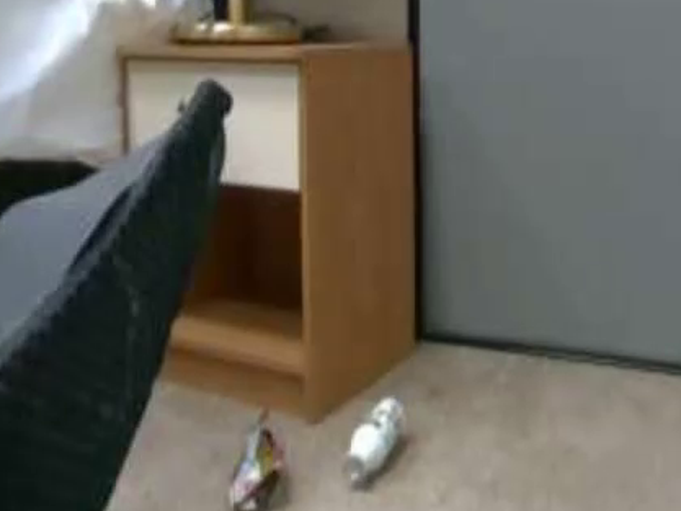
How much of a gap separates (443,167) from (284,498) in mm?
601

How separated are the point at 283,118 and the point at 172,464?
1.277 ft

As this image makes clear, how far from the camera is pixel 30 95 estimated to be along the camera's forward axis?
1236 mm

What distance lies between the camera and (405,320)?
1.46 meters

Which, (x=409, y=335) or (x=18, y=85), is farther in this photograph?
(x=409, y=335)

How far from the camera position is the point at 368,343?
4.525ft

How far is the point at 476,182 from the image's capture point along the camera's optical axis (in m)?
1.45

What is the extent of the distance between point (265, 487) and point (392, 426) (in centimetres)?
18.2

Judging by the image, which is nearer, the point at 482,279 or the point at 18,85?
the point at 18,85

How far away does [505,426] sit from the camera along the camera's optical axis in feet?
3.89

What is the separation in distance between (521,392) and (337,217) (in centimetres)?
36.4

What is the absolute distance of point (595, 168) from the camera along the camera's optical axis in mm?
1330

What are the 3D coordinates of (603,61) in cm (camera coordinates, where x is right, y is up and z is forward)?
(44.4, 24.6, 129.2)

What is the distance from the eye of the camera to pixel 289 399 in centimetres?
129.5

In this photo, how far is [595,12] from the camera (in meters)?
1.29

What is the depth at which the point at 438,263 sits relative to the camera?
4.972 feet

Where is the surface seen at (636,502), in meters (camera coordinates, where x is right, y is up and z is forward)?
(0.368, -0.234, 0.973)

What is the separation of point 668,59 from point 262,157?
66.5cm

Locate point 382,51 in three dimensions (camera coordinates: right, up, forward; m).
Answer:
(0.072, 0.258, 1.345)

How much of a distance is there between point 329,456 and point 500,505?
0.851ft
